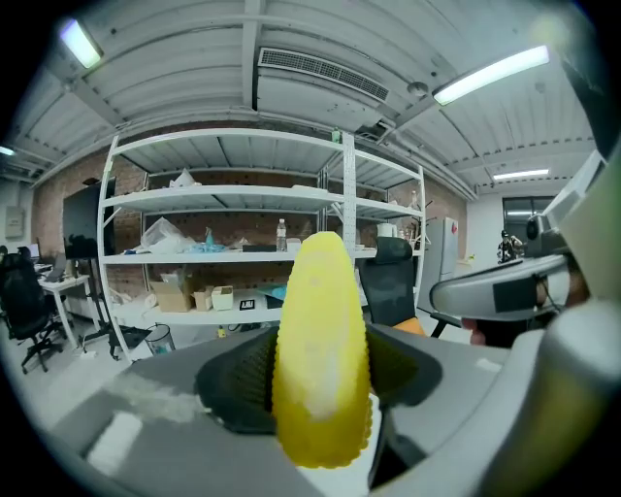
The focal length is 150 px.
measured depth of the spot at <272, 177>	1.38 meters.
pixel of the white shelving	<223, 199>
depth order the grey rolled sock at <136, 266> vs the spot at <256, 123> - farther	Grey rolled sock not visible.
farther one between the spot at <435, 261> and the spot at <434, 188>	The spot at <434, 188>.
